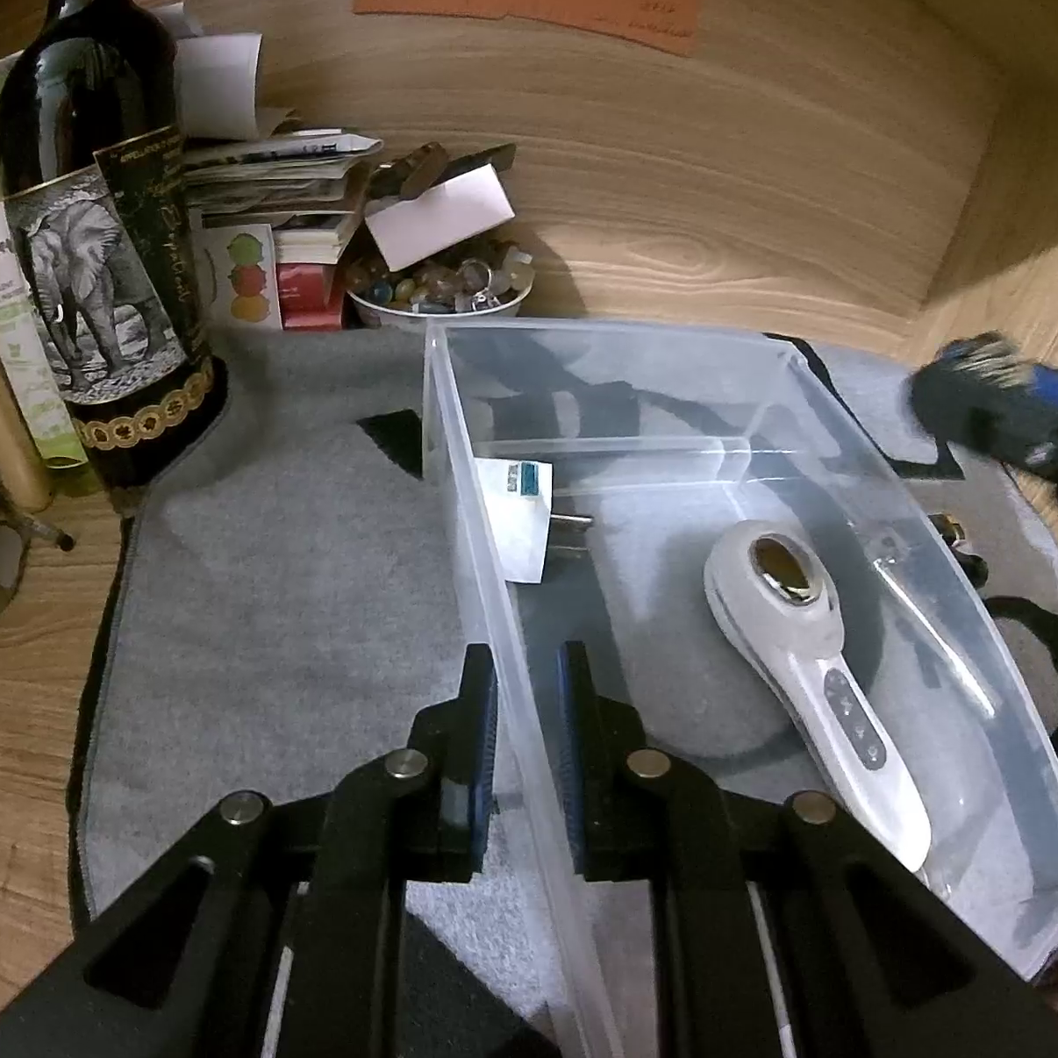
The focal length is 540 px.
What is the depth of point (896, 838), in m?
0.131
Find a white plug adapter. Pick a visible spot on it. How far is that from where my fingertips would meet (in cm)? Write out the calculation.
Where the fingertips would meet: pixel (527, 664), depth ≈ 13.1 cm
White plug adapter: pixel (524, 519), depth ≈ 17.3 cm
Forward = object depth - fingertip depth = 17.3 - 13.1 = 4.2 cm
Right of the fingertips ≈ -0.1 cm
Down from the fingertips ≈ -3.6 cm
Total distance = √(forward² + right² + down²) = √(4.2² + (-0.1)² + (-3.6)²) = 5.5 cm
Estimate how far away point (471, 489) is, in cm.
12.5
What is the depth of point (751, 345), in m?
0.205
